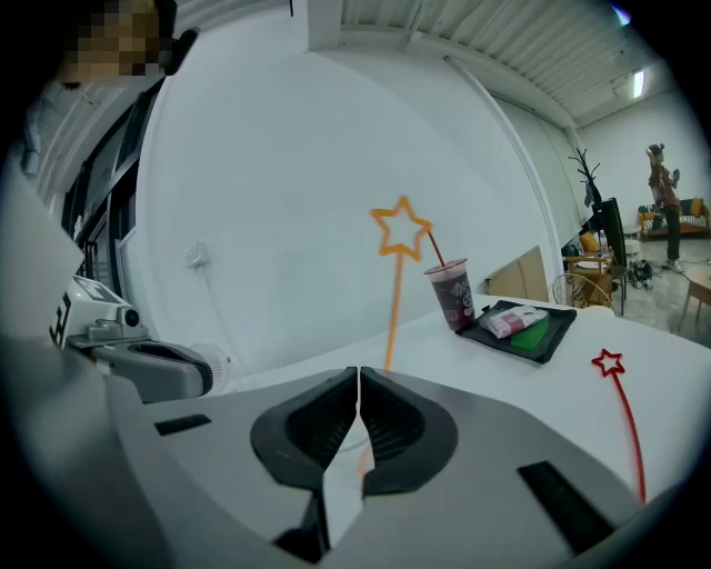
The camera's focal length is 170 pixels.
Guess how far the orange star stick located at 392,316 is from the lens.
Close to 61.1 cm.
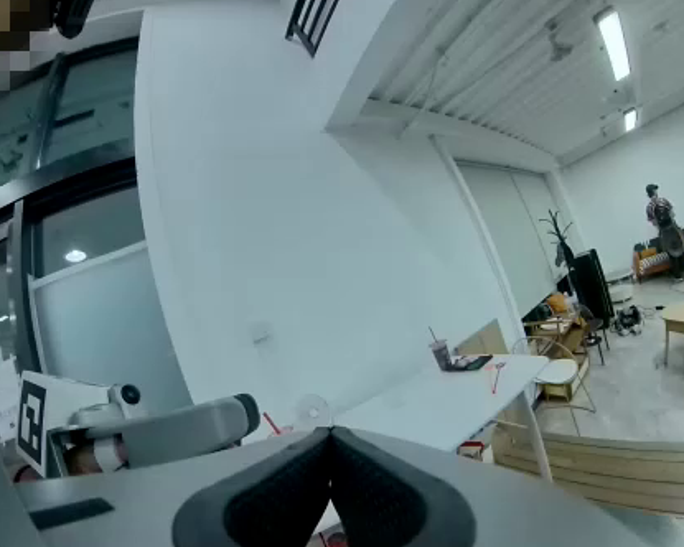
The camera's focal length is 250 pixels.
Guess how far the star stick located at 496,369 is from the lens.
Close to 83.8 cm.
